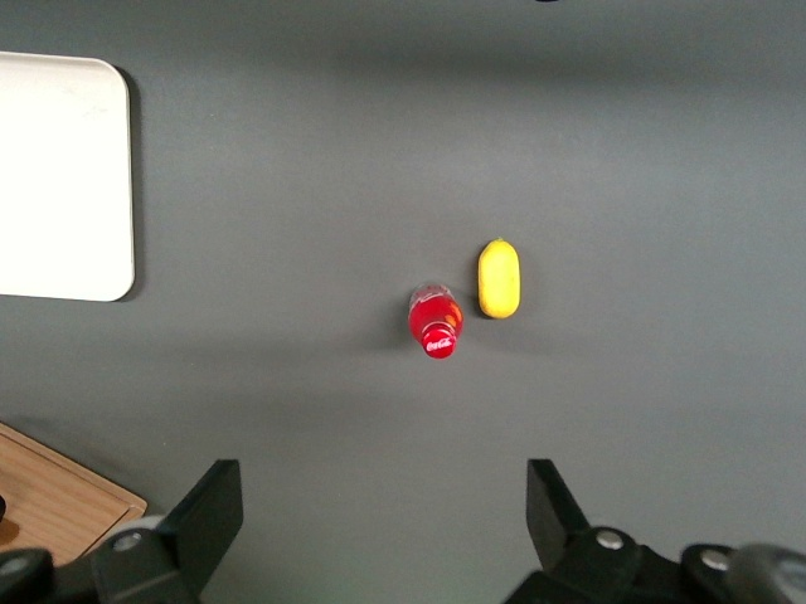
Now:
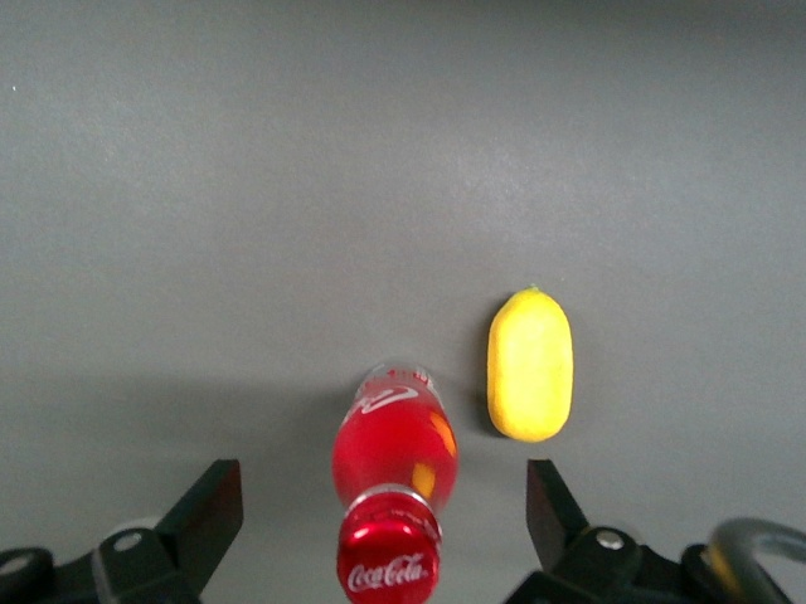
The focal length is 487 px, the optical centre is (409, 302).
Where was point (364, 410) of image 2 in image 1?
[421, 301]
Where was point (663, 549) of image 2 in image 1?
[577, 374]
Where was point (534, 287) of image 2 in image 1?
[500, 238]
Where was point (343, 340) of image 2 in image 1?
[400, 271]
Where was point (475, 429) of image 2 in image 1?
[473, 314]
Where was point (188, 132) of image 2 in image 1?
[308, 163]
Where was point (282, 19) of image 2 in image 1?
[355, 95]
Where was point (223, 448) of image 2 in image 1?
[340, 332]
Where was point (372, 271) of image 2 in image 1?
[413, 233]
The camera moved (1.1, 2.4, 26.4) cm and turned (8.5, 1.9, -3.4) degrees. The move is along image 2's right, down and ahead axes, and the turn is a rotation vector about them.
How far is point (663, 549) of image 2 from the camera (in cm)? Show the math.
In image 1: (577, 374)
Lens distortion: small
Without the rotation = (577, 374) rotated by (-8.5, -1.9, 3.4) degrees = (558, 459)
Disparity in x = 558 - 663 = -105 px
Pixels from centre = 558 - 409 = 149 px
Depth = (focal length * move right - pixels from centre * move ahead) / disparity = (487 * 1.1 - 149 * 26.4) / (-105) = (535.7 - 3933.6) / (-105) = -3397.9 / (-105) = 32.4 cm
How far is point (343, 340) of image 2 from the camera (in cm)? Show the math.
In image 1: (400, 271)
Lens distortion: small
Without the rotation = (400, 271) rotated by (-8.5, -1.9, 3.4) degrees = (383, 342)
Disparity in x = 383 - 343 = 40 px
Pixels from centre = 383 - 409 = -26 px
Depth = (focal length * move right - pixels from centre * move ahead) / disparity = (487 * 1.1 - (-26) * 26.4) / 40 = (535.7 - (-686.4)) / 40 = 1222.1 / 40 = 30.6 cm
